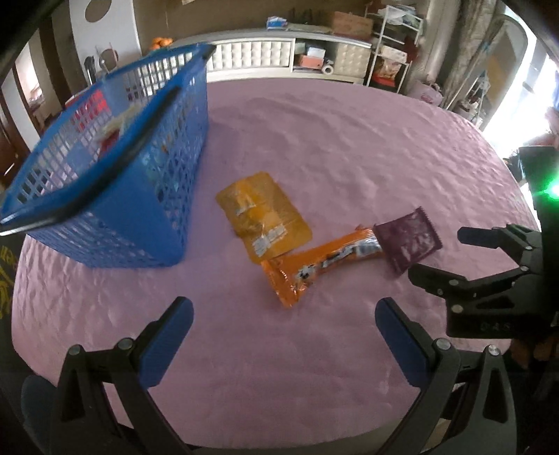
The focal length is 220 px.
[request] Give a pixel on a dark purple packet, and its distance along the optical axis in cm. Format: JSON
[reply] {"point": [407, 242], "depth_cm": 18.6}
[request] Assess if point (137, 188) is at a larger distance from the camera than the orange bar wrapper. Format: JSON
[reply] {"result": false}
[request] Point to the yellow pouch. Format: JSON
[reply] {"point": [264, 214]}
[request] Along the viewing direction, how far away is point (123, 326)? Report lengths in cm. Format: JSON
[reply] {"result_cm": 13.5}
